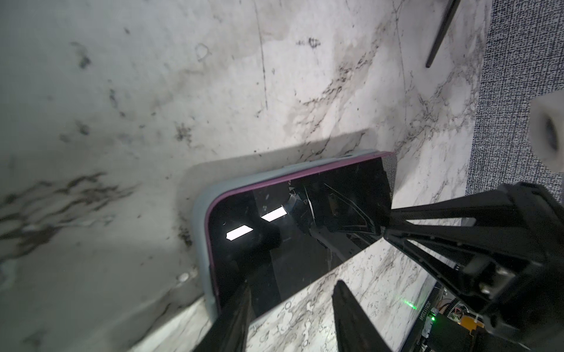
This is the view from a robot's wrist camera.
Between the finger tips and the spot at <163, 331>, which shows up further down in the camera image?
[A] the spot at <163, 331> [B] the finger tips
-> A
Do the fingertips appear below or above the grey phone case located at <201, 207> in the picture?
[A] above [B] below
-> B
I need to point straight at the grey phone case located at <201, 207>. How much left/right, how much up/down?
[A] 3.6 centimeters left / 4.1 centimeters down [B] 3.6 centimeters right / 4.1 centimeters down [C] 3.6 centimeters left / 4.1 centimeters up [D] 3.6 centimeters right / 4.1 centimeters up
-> C
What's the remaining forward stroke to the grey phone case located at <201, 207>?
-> 0.8 centimeters
